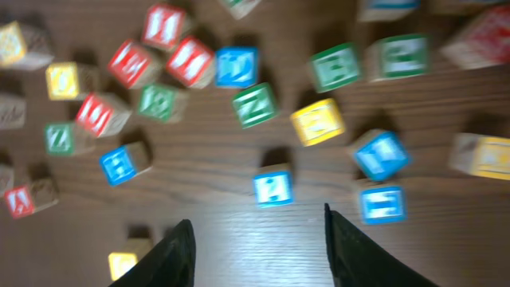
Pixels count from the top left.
> Working up from the photo's lower edge, would the blue block @ [236, 58] be met sooner than the yellow block @ [491, 163]?
no
> As the camera sees it, on which side, left or right, is the yellow block @ [491, 163] free to be touched without a sideways swipe also catching the blue block @ [236, 58]?
right
> After rotating the frame by 180°, which direction from the yellow block @ [491, 163], left or right, would you look to find the blue block @ [236, 58]?
right
